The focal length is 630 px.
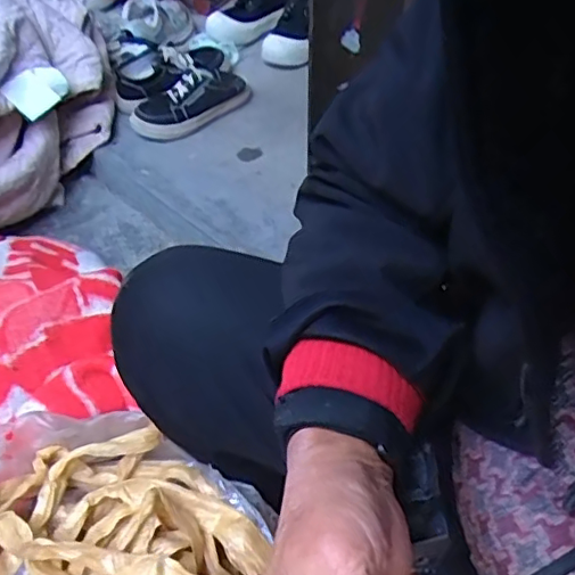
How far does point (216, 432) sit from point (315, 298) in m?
0.222

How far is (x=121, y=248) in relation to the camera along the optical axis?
1.139 m

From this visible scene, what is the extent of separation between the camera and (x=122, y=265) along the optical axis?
1.130 metres

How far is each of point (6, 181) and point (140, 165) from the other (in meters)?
0.232

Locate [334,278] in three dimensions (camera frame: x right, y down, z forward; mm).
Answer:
(24, -5, 333)

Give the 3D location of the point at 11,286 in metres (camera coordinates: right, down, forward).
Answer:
(-0.339, -0.001, 0.772)

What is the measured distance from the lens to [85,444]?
21.75 inches

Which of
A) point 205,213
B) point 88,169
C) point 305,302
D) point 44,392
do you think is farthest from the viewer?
point 88,169

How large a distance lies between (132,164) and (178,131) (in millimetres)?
109

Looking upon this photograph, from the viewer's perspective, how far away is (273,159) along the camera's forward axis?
3.787 ft

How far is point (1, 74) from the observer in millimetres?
1057

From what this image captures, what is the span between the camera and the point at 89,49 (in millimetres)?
1199

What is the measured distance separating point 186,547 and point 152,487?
5.5cm

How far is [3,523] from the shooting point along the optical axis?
0.513 m

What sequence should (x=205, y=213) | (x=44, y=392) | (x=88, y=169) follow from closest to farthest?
1. (x=44, y=392)
2. (x=205, y=213)
3. (x=88, y=169)

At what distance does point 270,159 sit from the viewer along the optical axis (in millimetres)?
1159

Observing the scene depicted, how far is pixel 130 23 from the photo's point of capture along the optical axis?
1322mm

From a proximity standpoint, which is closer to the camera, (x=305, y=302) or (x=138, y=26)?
(x=305, y=302)

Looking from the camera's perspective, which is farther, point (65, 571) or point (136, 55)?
point (136, 55)

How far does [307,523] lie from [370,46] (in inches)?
24.88

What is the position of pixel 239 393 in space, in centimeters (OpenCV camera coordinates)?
(-3.8, 8.5, 50.5)

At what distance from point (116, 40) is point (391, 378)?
1.256 metres
